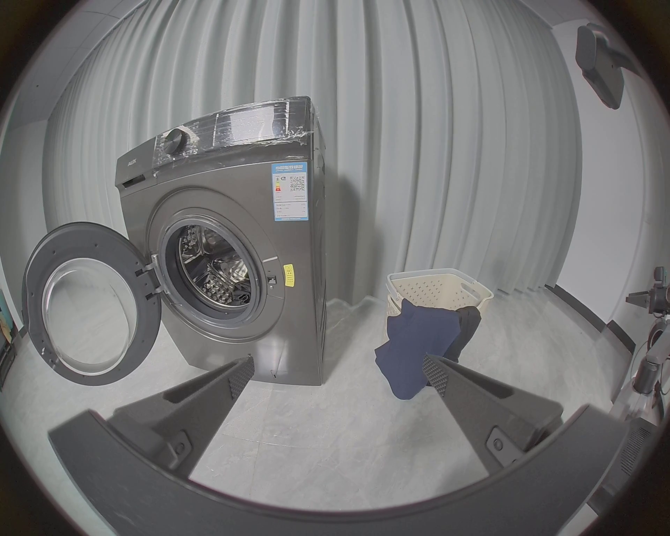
Query: what is distance of the spot at pixel x=473, y=133 to the camera
(A) 35.8 cm
(B) 118.7 cm
(C) 65.2 cm
(D) 215.9 cm
Result: C
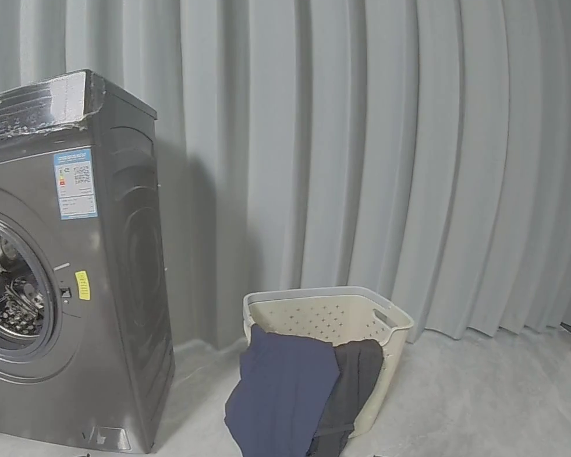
Query: what is distance of the spot at pixel x=346, y=248 to the camera
(A) 227.6 cm
(B) 109.4 cm
Result: B
